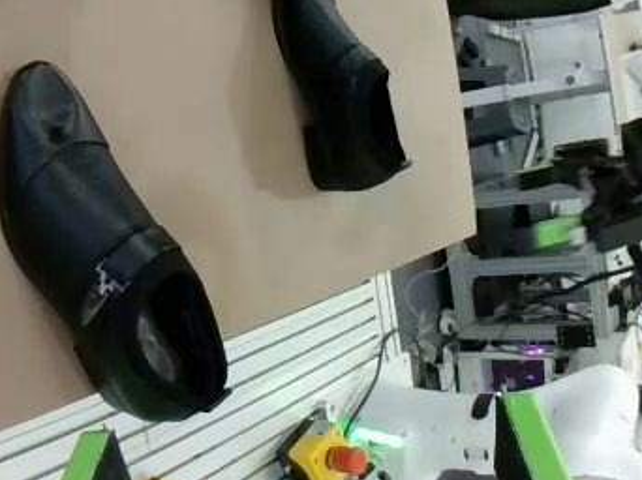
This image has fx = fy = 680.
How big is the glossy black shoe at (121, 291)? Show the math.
True size: about 25.4 cm
Opposite edges: (3, 101), (195, 411)
Size in the image = sqrt((195 - 3)^2 + (411 - 101)^2) = 365 px
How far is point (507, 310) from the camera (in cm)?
282.8
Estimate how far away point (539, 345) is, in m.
2.77
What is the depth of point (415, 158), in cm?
91.4
